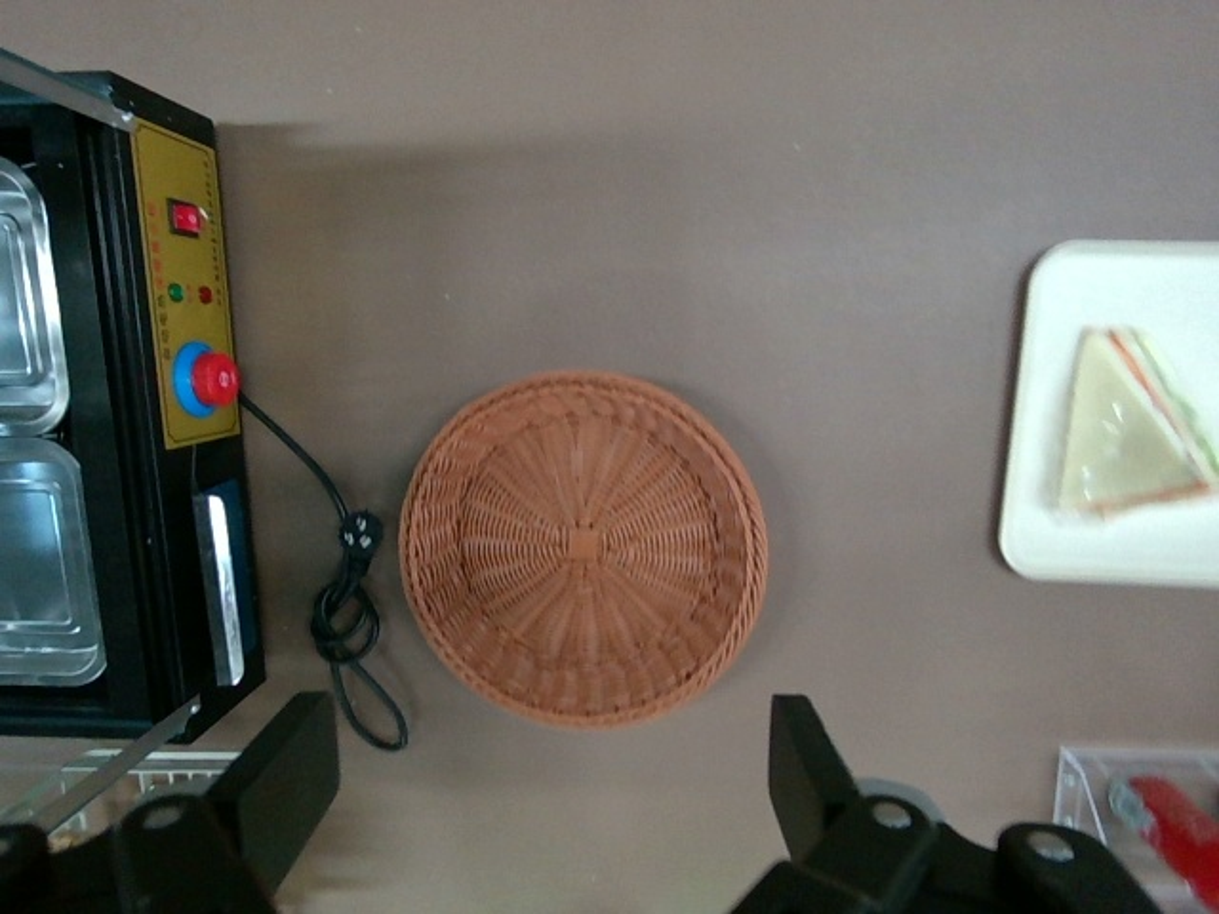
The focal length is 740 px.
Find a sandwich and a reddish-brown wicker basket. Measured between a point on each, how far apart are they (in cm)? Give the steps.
Sandwich: at (1134, 425), depth ≈ 58.3 cm
Reddish-brown wicker basket: at (585, 545), depth ≈ 62.4 cm
Gap across the image ≈ 44.8 cm
Depth gap = 62.4 - 58.3 = 4.1 cm
Straight-line distance = √(gap across the image² + depth gap²) = √(44.8² + 4.1²) = 45.0 cm
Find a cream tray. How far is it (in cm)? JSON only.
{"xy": [1143, 286], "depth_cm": 56.5}
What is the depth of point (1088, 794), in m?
0.634
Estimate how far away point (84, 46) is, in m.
0.601
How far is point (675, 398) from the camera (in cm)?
55.2
